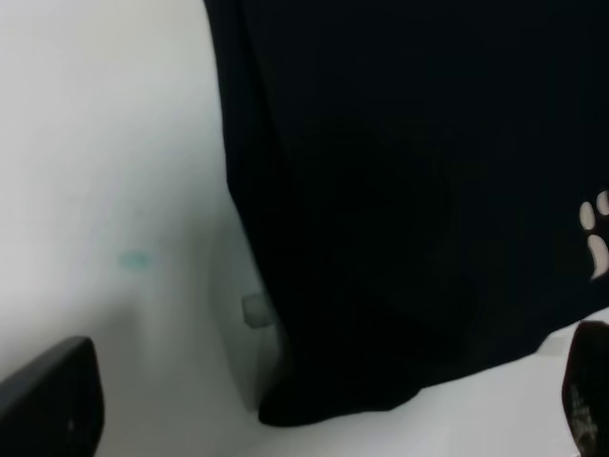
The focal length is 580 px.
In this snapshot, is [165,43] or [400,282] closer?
[165,43]

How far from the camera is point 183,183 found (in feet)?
0.484

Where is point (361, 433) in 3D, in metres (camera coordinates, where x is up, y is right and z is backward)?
(-0.070, 0.019, -0.195)

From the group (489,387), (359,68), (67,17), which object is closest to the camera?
(67,17)

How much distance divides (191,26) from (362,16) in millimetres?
50

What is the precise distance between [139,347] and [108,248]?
0.027 metres

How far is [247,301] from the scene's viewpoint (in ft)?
0.534

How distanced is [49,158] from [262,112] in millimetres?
54

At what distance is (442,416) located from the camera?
0.218m

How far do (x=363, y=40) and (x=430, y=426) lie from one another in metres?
0.139

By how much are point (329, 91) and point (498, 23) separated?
0.073m

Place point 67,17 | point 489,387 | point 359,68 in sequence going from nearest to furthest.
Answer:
point 67,17 → point 359,68 → point 489,387

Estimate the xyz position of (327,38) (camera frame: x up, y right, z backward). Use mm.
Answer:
(51, 7, -160)

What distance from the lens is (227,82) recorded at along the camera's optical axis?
149 millimetres

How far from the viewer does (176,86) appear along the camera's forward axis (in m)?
0.143

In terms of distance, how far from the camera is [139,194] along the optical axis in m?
0.142

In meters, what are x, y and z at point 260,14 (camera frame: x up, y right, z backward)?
(0.053, -0.011, -0.147)

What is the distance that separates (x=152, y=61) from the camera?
0.457 feet

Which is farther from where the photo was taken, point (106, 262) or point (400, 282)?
point (400, 282)

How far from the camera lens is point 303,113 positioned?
0.158 meters

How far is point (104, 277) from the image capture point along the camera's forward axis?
5.52 inches

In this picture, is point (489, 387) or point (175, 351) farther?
point (489, 387)

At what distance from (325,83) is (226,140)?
1.29 inches
